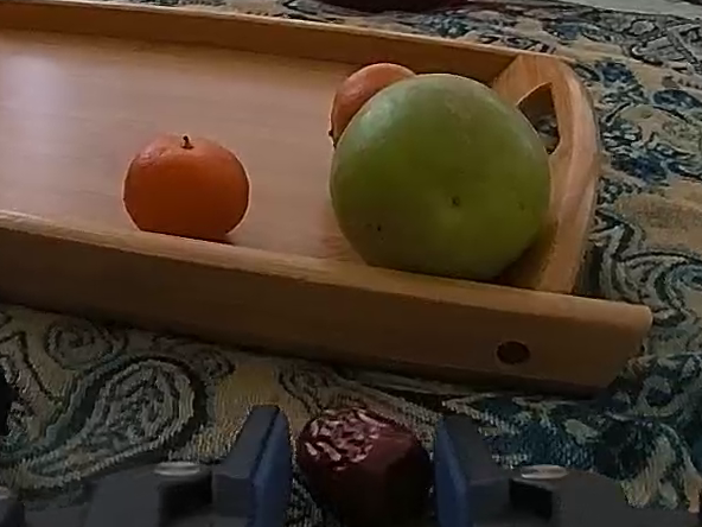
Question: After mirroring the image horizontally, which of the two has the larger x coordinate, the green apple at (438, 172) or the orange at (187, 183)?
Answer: The orange.

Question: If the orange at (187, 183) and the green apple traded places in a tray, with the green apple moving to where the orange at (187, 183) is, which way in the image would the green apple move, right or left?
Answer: Left.

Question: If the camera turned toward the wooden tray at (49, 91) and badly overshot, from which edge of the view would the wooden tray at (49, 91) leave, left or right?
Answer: Right.

